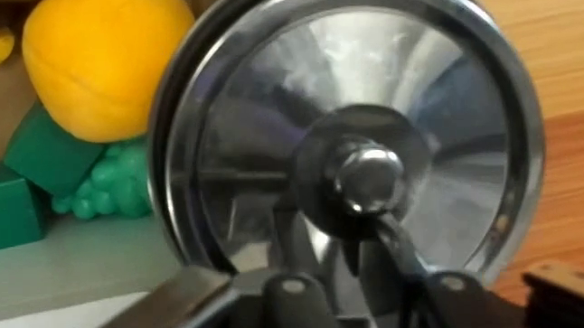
Relative to the camera, the lid located at (294, 93) sits at a depth of 6.3 inches.
Relative to the camera, the central knob located at (371, 179) sits at a depth of 6.0 inches.
Relative to the camera, point (51, 6) sits at a depth of 9.4 inches.
Relative to the camera, point (271, 140) sits at a depth of 6.3 inches.
Relative to the camera, the yellow ball located at (109, 58) sits at a depth of 9.1 inches.
Relative to the camera, point (568, 87) sits at a depth of 8.9 inches.
The distance from the camera to point (358, 46) is 6.3 inches.
